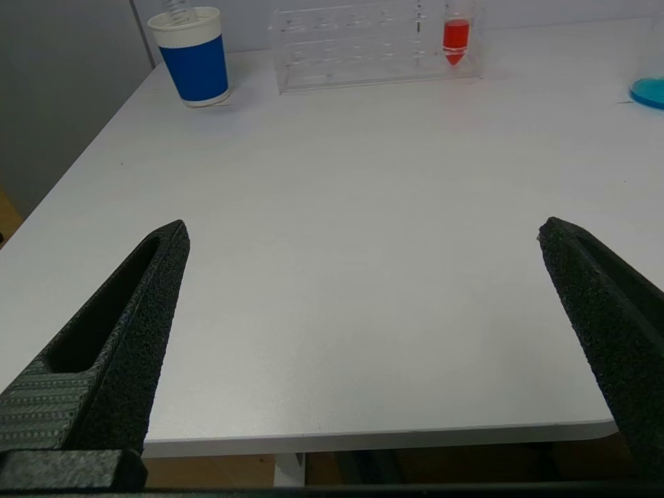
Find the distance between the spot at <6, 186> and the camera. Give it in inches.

38.9 in.

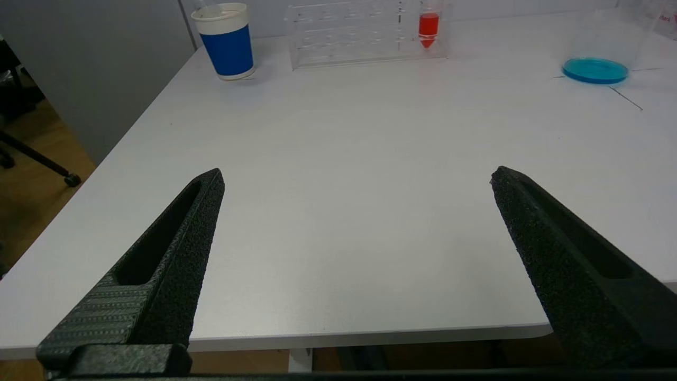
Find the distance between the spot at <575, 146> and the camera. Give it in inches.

13.0 in.

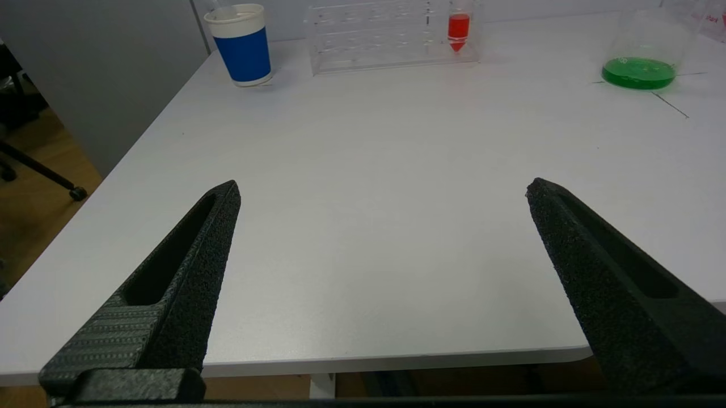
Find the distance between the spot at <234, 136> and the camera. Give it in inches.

16.6 in.

